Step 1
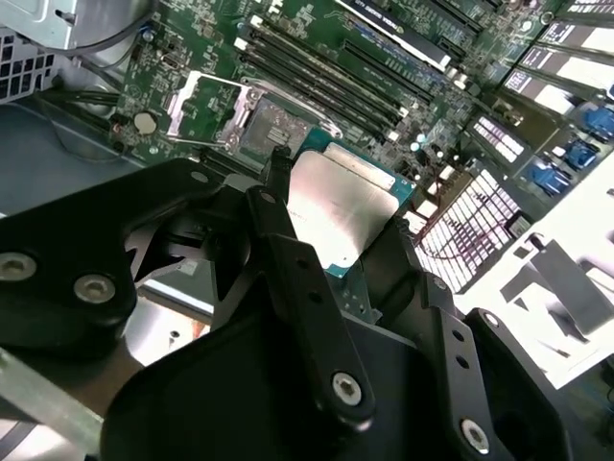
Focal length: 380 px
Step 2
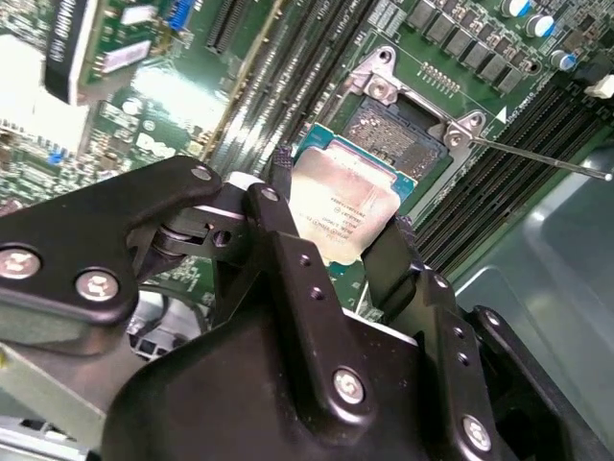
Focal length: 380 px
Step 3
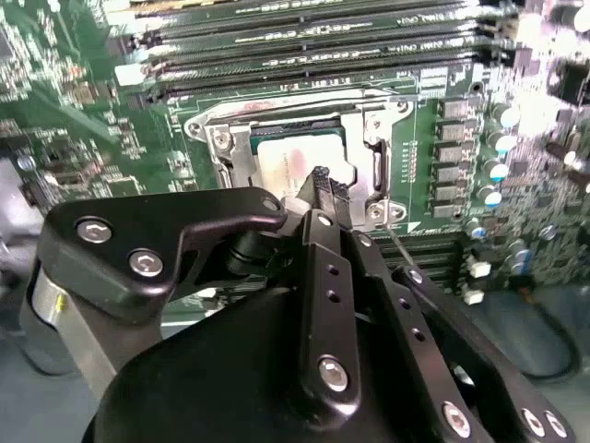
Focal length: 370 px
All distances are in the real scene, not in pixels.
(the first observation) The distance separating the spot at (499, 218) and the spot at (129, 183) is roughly 25.8 centimeters.
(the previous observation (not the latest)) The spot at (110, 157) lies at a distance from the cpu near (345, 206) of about 13.5 centimeters.
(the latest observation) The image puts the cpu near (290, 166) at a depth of 17.3 centimeters.
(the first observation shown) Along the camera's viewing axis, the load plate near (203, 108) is 34.5 centimeters out.
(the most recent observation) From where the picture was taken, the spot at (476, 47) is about 14.8 centimeters away.
